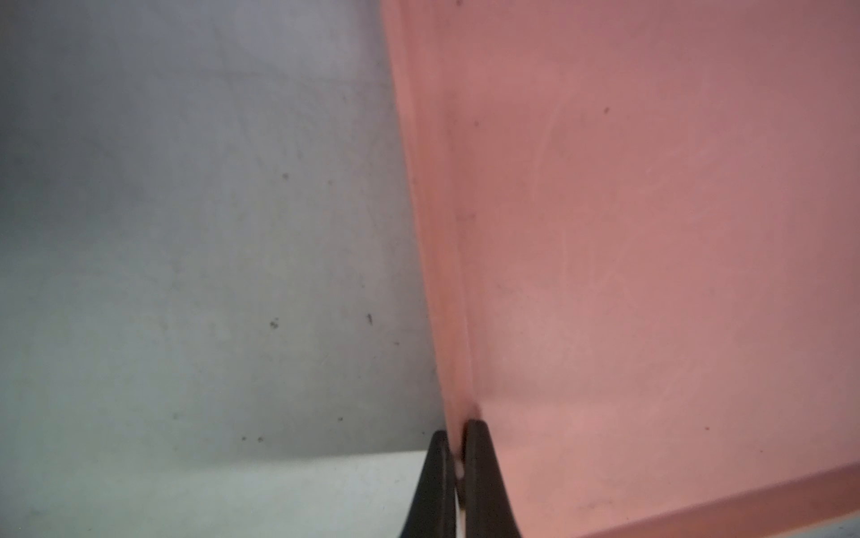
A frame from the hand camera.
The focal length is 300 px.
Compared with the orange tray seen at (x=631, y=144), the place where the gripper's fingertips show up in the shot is lower.
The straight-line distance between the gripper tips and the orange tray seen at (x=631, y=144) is 9.3 cm.
